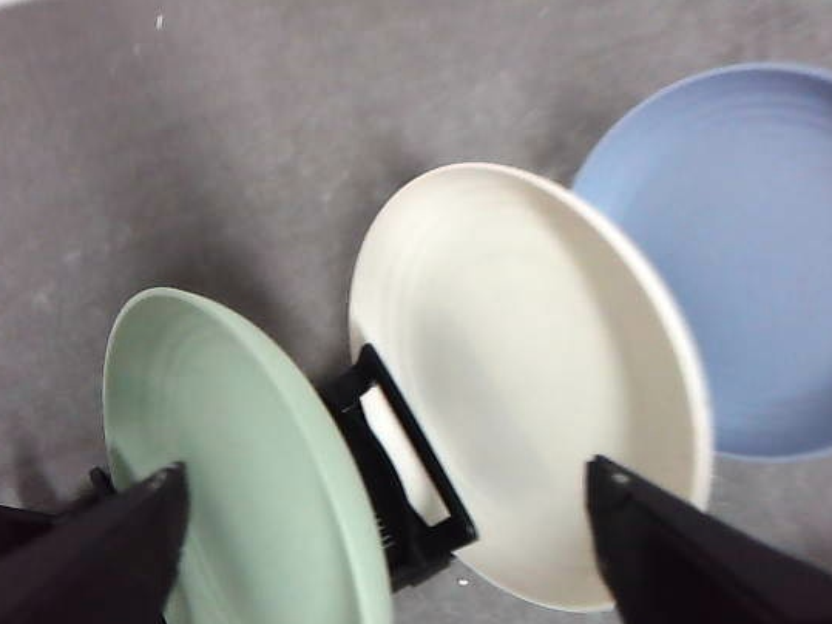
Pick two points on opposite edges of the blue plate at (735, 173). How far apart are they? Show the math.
Actual size ≈ 19.9 cm
Edge pixels: (722, 68), (722, 451)
Size in pixels = 451 - 68 = 383 px
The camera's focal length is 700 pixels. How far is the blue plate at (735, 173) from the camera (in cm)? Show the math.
Depth = focal length · actual size / size in pixels = 700 · 19.9 / 383 = 36.4 cm
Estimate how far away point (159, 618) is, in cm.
11.7
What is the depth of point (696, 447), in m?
0.24
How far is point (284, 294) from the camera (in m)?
0.44
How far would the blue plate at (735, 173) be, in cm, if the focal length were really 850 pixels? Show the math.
Depth = focal length · actual size / size in pixels = 850 · 19.9 / 383 = 44.2 cm
